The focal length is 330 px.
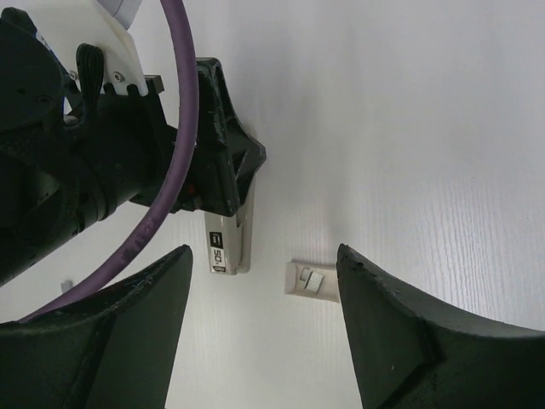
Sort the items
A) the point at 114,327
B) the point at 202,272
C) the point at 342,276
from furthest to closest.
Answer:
the point at 202,272 → the point at 342,276 → the point at 114,327

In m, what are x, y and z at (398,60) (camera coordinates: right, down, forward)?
(0.115, -0.133, 0.300)

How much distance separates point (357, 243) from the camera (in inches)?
12.13

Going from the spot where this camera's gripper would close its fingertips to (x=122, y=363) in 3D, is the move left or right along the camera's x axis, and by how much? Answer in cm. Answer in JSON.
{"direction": "left", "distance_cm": 3.1}

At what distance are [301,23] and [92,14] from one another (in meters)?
0.227

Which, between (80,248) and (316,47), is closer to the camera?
(316,47)

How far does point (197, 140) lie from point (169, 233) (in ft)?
0.623

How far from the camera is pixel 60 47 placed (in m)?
0.171

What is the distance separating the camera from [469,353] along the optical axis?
52 mm

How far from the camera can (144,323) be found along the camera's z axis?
9.0 centimetres

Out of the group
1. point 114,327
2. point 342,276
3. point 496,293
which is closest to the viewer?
point 114,327

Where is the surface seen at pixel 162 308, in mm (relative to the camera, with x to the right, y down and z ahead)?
(-35, 32, 105)

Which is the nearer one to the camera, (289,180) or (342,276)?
(342,276)

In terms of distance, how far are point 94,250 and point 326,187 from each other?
11.46 inches

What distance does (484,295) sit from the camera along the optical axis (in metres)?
0.275

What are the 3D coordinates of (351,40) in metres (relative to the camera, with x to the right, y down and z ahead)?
(0.075, -0.158, 0.313)

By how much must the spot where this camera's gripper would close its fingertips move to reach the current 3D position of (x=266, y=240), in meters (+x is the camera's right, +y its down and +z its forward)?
(-0.002, 0.013, 0.186)

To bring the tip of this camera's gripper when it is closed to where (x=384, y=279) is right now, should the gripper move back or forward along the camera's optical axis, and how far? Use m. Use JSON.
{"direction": "back", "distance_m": 0.045}

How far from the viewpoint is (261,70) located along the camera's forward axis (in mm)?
340

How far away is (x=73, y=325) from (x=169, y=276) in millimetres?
49

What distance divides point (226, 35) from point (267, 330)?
31.0 cm

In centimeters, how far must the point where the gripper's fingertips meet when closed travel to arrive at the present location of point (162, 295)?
5.5

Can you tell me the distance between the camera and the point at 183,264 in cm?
13.1

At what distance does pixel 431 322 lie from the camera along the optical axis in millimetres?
70

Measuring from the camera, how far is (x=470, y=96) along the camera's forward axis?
0.923ft

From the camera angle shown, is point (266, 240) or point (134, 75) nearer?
point (134, 75)

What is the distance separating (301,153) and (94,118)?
0.193 metres
